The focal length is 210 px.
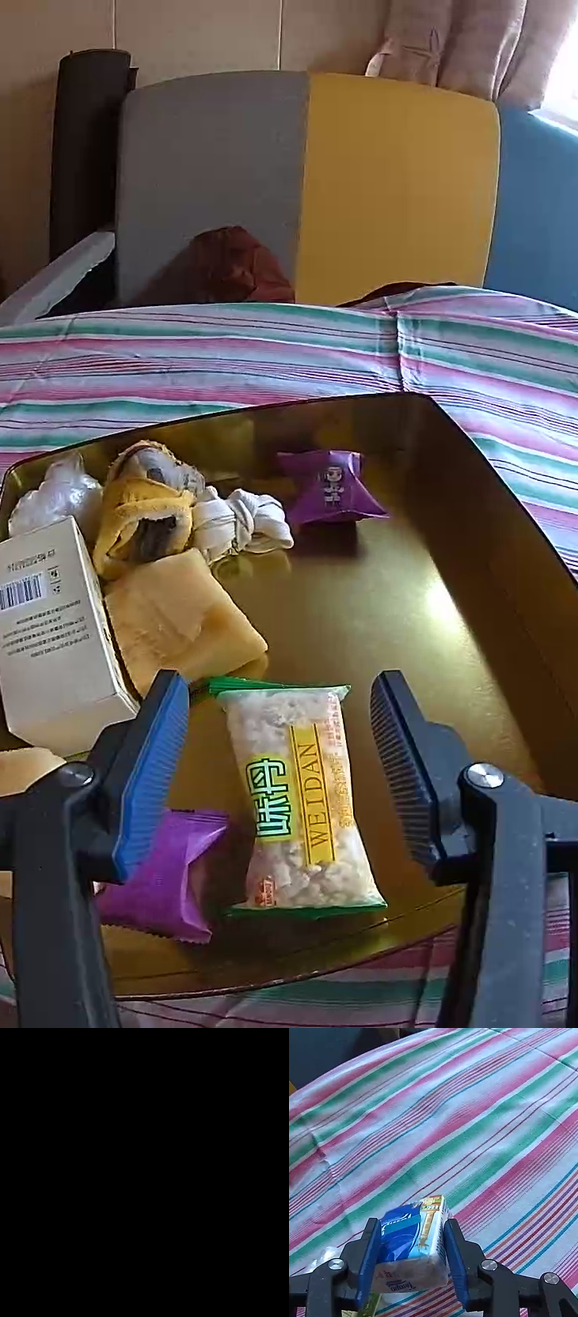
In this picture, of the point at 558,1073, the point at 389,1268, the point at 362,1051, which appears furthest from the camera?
the point at 362,1051

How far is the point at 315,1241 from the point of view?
0.658 ft

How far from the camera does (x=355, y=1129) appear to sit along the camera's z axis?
0.262m

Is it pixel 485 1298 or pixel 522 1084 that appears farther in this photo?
pixel 522 1084

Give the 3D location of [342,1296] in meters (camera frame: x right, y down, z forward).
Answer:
(-0.031, 0.044, 0.060)

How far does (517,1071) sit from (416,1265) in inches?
9.87

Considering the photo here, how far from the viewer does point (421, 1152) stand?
21.4 centimetres

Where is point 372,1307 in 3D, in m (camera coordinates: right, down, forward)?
(-0.047, 0.113, 0.146)

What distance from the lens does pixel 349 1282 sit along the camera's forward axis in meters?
0.067

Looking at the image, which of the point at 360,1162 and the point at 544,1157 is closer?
the point at 544,1157

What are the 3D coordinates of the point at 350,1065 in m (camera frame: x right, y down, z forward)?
(-0.132, -0.178, 0.299)

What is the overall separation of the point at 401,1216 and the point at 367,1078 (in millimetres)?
244

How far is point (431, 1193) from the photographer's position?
0.191m

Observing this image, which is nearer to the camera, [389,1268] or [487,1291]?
[487,1291]

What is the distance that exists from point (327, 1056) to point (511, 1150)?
2.371 ft

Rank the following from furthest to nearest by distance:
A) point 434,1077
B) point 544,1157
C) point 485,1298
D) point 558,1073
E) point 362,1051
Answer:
point 362,1051
point 434,1077
point 558,1073
point 544,1157
point 485,1298

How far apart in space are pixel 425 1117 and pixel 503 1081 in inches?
4.15

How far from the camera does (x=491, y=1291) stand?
6.6 cm

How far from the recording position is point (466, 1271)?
0.247ft

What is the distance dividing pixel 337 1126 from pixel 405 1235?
0.725 feet

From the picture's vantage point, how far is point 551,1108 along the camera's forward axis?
19.3cm

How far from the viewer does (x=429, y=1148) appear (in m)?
0.214

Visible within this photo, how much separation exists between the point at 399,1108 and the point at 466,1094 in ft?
0.279
